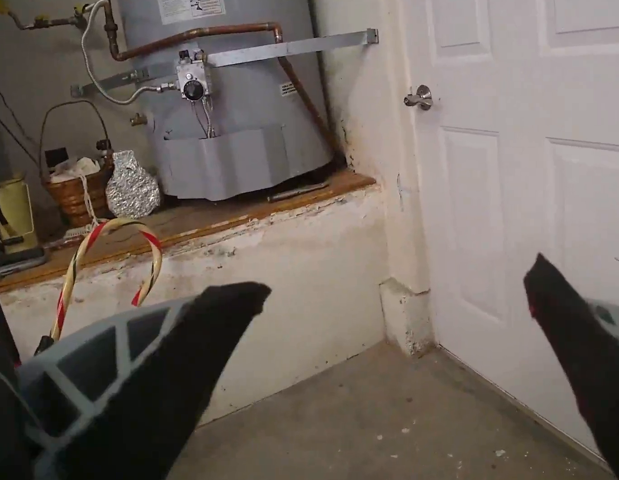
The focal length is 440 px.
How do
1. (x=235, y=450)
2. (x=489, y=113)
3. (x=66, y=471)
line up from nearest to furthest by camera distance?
(x=66, y=471) < (x=489, y=113) < (x=235, y=450)

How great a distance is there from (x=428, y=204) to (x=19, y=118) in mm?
1451

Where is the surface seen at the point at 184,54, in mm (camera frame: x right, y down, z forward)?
(-362, -507, 1208)

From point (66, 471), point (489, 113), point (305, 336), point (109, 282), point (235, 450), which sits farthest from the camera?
point (305, 336)

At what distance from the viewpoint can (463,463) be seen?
3.582ft

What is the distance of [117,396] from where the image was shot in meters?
0.077

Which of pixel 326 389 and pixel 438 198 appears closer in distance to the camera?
pixel 438 198

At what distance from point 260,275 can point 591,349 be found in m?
1.267

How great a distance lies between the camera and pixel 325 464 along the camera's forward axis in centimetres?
119.7

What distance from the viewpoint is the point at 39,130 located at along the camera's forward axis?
156.8 centimetres

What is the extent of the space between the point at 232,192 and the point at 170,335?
1.235 m

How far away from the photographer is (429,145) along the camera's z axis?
3.884ft

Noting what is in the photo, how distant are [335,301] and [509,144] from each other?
2.594 feet

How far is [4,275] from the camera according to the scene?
1124mm

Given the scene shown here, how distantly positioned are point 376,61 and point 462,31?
0.362 metres

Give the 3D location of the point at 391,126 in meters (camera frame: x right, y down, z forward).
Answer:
(0.238, -0.343, 1.301)

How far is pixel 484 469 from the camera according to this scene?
1056 millimetres

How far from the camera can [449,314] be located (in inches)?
54.34

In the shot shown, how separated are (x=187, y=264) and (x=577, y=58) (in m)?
1.044

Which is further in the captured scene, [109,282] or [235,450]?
[235,450]

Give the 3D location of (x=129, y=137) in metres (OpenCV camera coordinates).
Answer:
(-0.621, -0.338, 1.526)

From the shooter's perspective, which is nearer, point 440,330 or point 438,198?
point 438,198

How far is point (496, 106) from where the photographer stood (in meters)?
0.909
